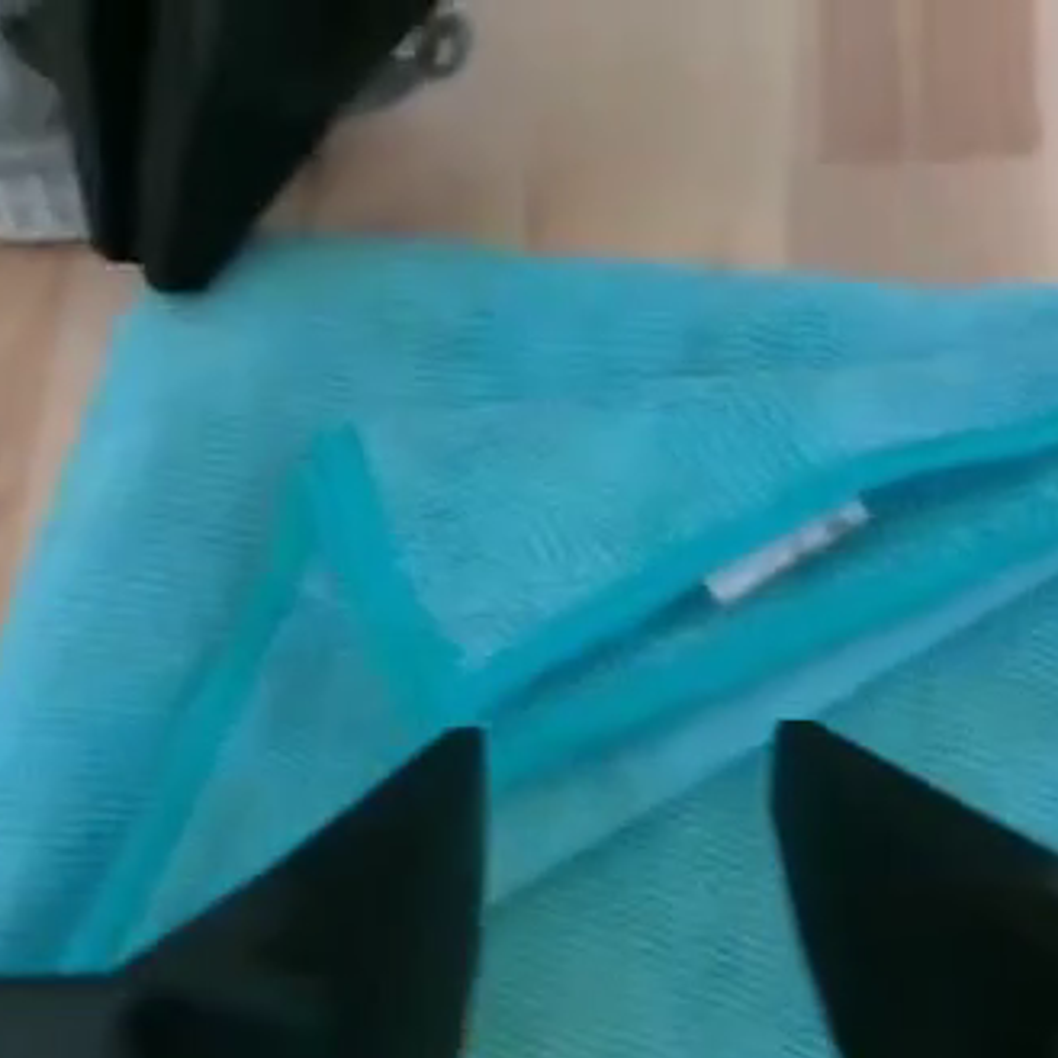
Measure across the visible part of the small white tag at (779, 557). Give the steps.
Real size ≈ 2.5 cm
Endpoints: (708, 595), (868, 512)
Size in pixels = √((868 - 708)² + (595 - 512)²) = 180 px
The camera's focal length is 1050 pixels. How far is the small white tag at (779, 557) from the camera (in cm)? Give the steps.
Distance = focal length × real size / size in pixels = 1050 × 2.5 / 180 = 14.6 cm
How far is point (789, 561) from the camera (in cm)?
14.0
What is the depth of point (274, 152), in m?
0.154
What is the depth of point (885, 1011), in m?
0.079
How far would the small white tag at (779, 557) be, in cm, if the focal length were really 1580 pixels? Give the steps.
Distance = focal length × real size / size in pixels = 1580 × 2.5 / 180 = 21.9 cm
